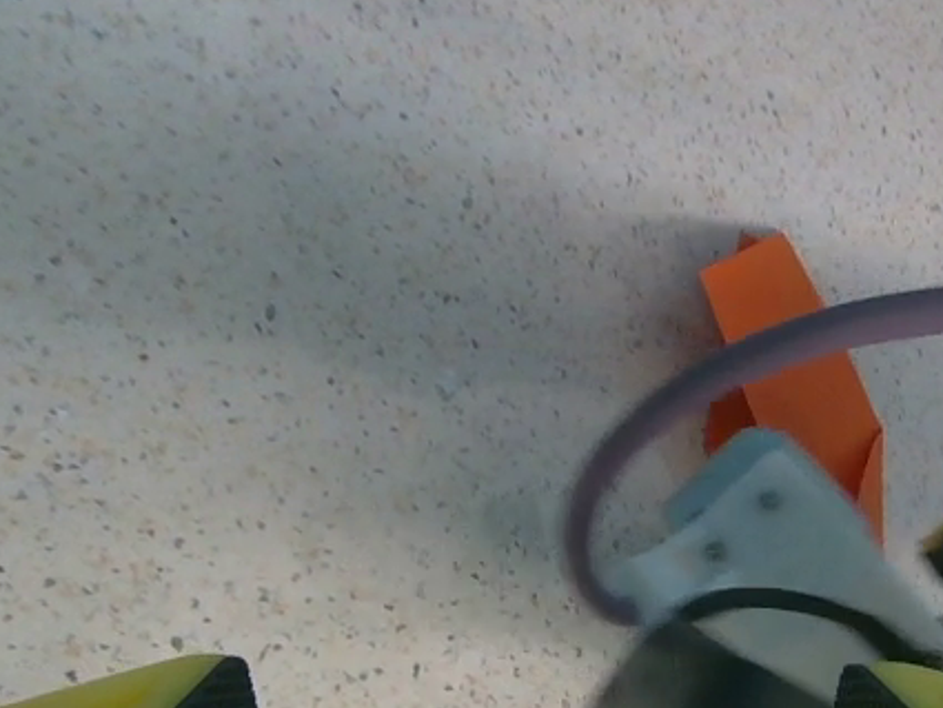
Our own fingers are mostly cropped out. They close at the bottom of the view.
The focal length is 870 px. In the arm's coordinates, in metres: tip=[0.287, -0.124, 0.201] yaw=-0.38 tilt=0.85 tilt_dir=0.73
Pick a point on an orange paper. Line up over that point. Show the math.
Orange paper: at (762, 289)
Where the gripper would land: (259, 644)
Offset right in the image ≈ 0.184 m
Offset up in the image ≈ 0.139 m
Image right, in the arm's axes = (cos(yaw), sin(yaw)) = (cos(-0.38), sin(-0.38)) = (0.929, -0.371)
Image up, in the arm's axes = (-sin(yaw), cos(yaw)) = (0.371, 0.929)
Move = offset right * image right + offset up * image up = 0.184 * (0.929, -0.371) + 0.139 * (0.371, 0.929) = (0.223, 0.061) m
Target = tip + move = (0.287, -0.124) + (0.223, 0.061) = (0.510, -0.063) m
Length of the move = sqrt(0.223^2 + 0.061^2) = 0.231 m
Lined up to begin with (within 0.02 m)? 0.231 >= 0.02, so no
